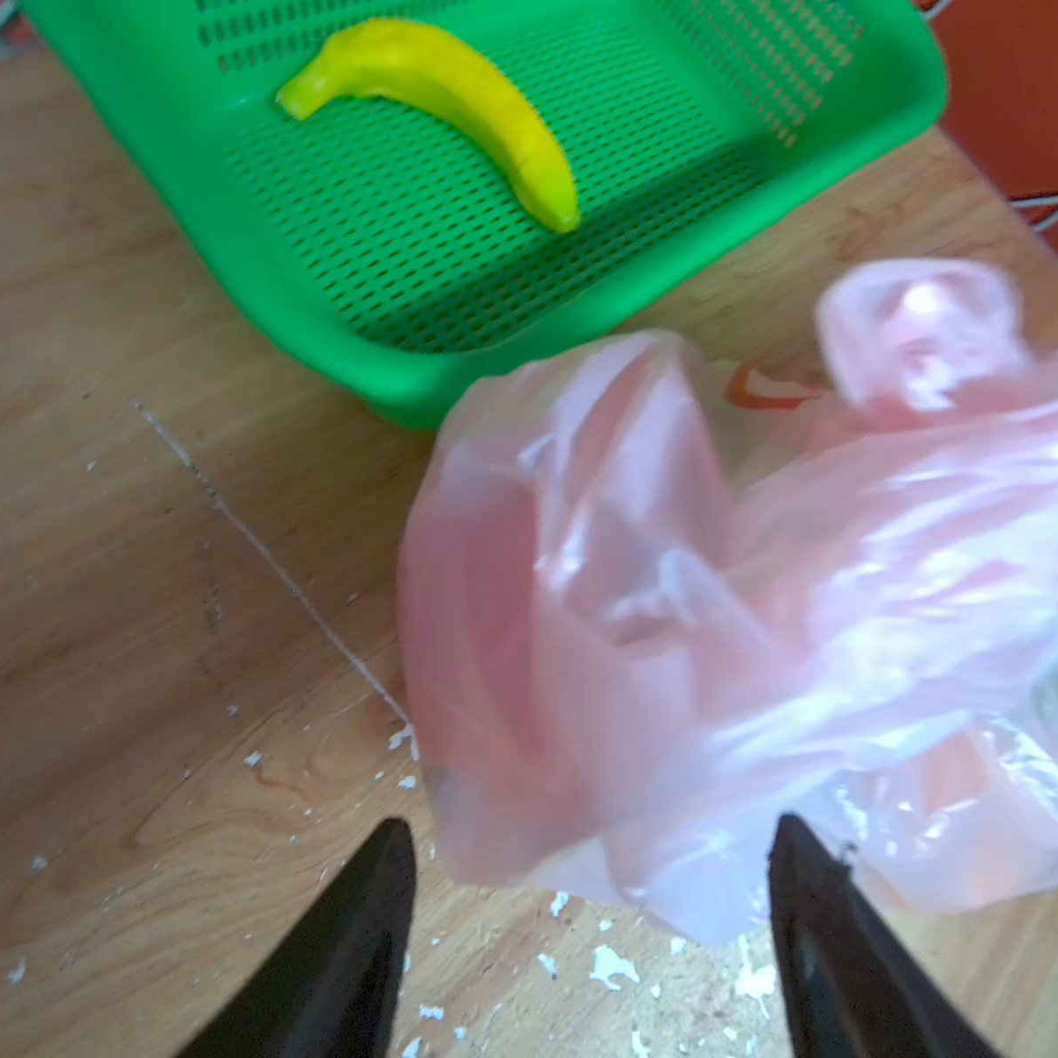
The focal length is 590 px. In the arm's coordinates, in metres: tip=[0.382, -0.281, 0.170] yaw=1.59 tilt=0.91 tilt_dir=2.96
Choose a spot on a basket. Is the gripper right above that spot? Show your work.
Basket: at (711, 108)
Spot straight below the gripper: (483, 817)
Offset right in the image ≈ 0.122 m
Offset up in the image ≈ 0.400 m
Image right, in the arm's axes = (cos(yaw), sin(yaw)) = (cos(1.59), sin(1.59)) = (-0.019, 1.000)
Image up, in the arm's axes = (-sin(yaw), cos(yaw)) = (-1.000, -0.019)
Move = offset right · image right + offset up · image up = 0.122 · (-0.019, 1.000) + 0.400 · (-1.000, -0.019) = (-0.402, 0.114) m
Goal = tip + move = (0.382, -0.281) + (-0.402, 0.114) = (-0.020, -0.167) m
Distance to move = √((-0.402)² + 0.114²) = 0.418 m
Lined up (within 0.02 m)? 0.418 ≥ 0.02, so no
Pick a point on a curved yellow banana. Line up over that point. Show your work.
Curved yellow banana: at (400, 60)
Spot straight below the gripper: (483, 817)
Offset right in the image ≈ -0.069 m
Offset up in the image ≈ 0.326 m
Image right, in the arm's axes = (cos(yaw), sin(yaw)) = (cos(1.59), sin(1.59)) = (-0.019, 1.000)
Image up, in the arm's axes = (-sin(yaw), cos(yaw)) = (-1.000, -0.019)
Move = offset right · image right + offset up · image up = -0.069 · (-0.019, 1.000) + 0.326 · (-1.000, -0.019) = (-0.325, -0.075) m
Goal = tip + move = (0.382, -0.281) + (-0.325, -0.075) = (0.057, -0.356) m
Distance to move = √((-0.325)² + (-0.075)²) = 0.334 m
Already lined up (within 0.02 m)? 0.334 ≥ 0.02, so no
